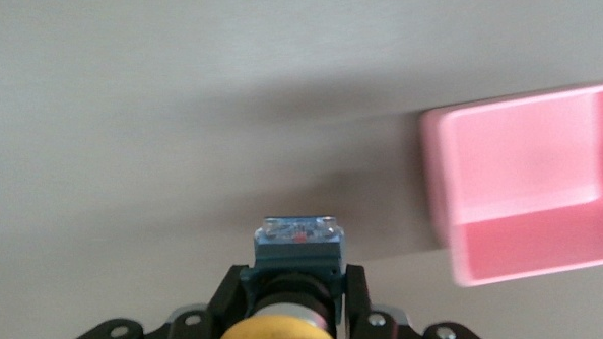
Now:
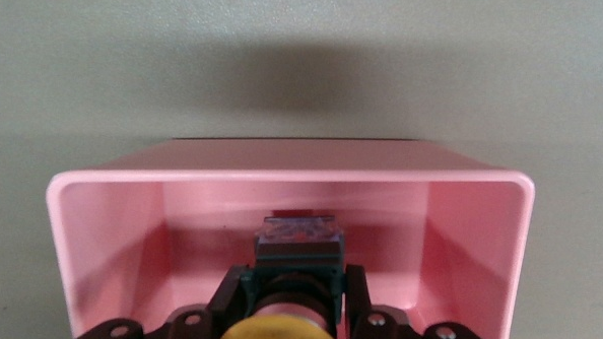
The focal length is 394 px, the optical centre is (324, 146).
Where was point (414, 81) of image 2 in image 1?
[569, 46]
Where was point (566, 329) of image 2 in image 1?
out of view
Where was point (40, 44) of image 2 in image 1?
[343, 65]
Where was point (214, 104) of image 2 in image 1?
[447, 83]
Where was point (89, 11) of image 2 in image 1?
[370, 40]
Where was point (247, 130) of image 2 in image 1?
[467, 96]
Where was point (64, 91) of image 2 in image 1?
[357, 91]
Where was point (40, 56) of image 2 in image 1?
[343, 72]
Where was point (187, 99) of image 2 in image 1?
[430, 83]
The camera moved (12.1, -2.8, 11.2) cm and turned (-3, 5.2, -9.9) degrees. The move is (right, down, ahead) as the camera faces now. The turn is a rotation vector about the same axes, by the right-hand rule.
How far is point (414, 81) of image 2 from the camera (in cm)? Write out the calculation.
In image 1: (569, 46)
Lens distortion: small
Corrected for the turn = (569, 46) rotated by (3, -5.2, 9.9) degrees = (539, 69)
Disparity in x = 539 − 414 = 125 px
Pixels from centre = 539 − 324 = 215 px
Depth = (focal length × move right − pixels from centre × move ahead) / disparity = (394 × 12.1 − 215 × 11.2) / 125 = (4767.4 − 2408) / 125 = 2359.4 / 125 = 18.9 cm
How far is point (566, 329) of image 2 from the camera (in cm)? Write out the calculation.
In image 1: out of view, so can't triangulate
Estimated depth ≈ 22.6 cm
